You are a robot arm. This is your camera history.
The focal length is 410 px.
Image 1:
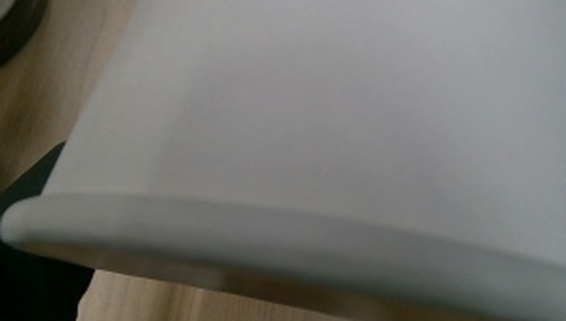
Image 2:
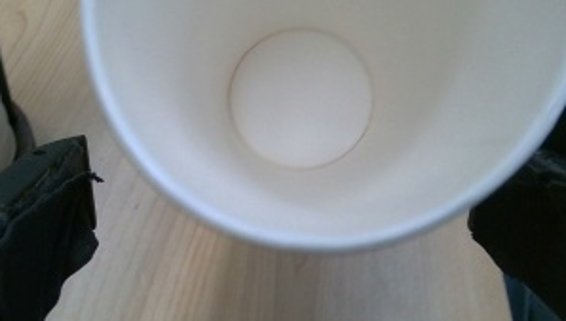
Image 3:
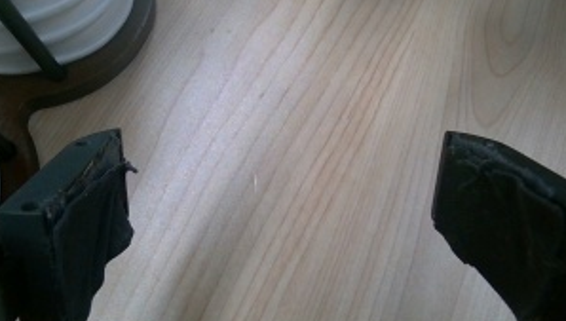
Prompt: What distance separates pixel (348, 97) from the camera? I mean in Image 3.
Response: 19.1 cm

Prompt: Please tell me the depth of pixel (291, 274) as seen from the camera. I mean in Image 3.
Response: 16.1 cm

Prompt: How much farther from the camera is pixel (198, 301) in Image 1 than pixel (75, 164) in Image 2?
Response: 8.1 cm

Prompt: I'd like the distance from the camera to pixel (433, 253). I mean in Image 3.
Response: 17.3 cm

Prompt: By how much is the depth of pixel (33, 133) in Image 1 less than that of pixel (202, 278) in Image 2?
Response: 4.9 cm

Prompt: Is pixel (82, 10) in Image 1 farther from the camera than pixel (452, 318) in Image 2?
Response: no

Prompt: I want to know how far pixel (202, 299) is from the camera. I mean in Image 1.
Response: 16.2 cm

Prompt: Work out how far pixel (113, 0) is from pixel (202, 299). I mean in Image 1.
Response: 14.5 cm

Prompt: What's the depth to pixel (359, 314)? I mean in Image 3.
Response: 16.0 cm

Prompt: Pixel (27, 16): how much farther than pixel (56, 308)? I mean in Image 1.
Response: 9.6 cm

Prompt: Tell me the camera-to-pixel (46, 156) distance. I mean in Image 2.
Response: 7.7 cm

